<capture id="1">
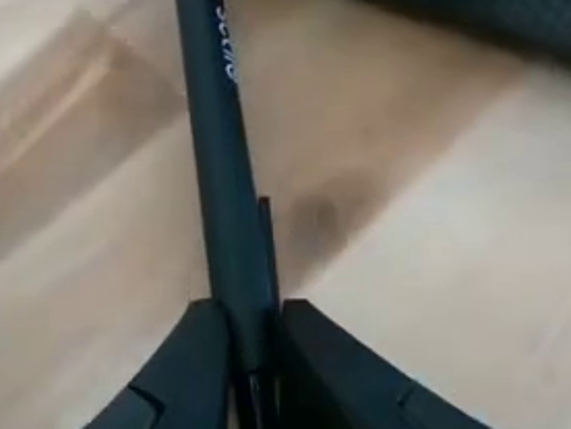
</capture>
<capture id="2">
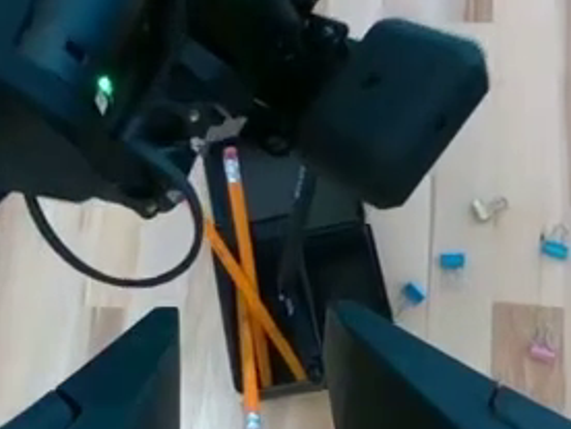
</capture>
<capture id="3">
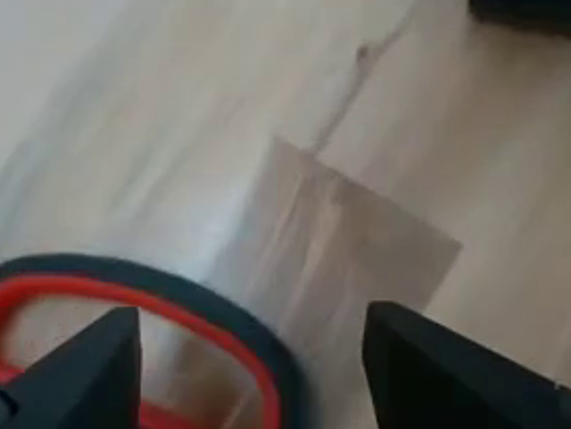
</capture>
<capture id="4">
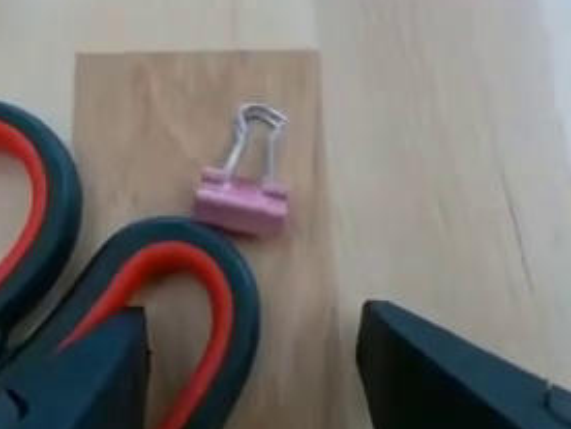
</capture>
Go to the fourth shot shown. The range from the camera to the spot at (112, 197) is 11.5 cm.
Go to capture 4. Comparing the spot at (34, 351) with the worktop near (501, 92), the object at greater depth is the worktop near (501, 92).
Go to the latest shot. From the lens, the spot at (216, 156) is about 11.9 cm away.
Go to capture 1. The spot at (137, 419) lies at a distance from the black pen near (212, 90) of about 6.8 cm.
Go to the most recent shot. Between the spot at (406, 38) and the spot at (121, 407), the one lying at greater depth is the spot at (406, 38).
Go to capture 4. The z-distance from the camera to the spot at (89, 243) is 11.3 cm.
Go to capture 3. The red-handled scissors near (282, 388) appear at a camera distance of 11.9 cm.
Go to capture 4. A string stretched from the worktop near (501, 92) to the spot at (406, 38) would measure 2.0 cm.
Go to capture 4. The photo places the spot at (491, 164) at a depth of 12.2 cm.
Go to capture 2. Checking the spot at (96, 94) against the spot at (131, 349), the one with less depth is the spot at (131, 349).
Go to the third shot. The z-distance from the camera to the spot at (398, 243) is 12.6 cm.
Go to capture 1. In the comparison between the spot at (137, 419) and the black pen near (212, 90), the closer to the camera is the spot at (137, 419).
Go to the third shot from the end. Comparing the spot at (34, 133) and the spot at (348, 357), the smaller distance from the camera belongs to the spot at (348, 357).
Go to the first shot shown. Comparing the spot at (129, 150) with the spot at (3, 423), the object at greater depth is the spot at (129, 150).
